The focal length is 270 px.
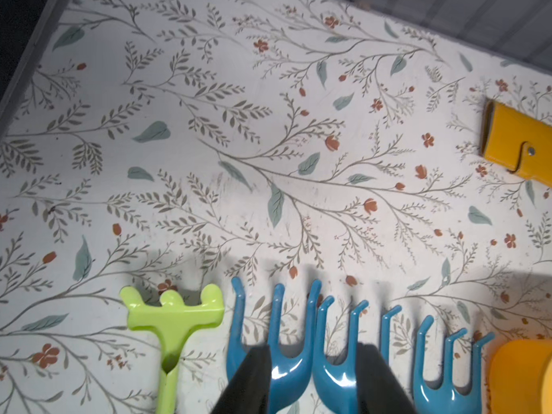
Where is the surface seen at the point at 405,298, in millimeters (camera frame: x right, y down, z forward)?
(131, 85, 256)

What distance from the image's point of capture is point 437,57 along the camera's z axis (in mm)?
320

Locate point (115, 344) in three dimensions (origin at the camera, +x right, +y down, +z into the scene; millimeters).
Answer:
(-124, 101, 231)

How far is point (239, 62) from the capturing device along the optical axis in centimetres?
29.3

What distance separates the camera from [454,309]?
0.257 metres

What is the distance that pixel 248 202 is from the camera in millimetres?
263

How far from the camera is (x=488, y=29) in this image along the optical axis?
1.106 ft

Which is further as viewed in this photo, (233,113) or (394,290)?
(233,113)

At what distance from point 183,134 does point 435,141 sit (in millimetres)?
275

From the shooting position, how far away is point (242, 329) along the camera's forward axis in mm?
237

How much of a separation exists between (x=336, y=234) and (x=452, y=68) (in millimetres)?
260

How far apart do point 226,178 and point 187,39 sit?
0.480ft

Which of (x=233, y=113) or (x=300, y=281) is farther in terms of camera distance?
(x=233, y=113)

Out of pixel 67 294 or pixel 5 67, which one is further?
pixel 5 67

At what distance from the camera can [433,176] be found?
0.285 meters

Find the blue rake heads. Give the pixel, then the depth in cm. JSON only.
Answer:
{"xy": [336, 377], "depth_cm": 23.0}

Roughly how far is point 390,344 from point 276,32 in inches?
13.03

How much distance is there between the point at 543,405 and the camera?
0.600 ft
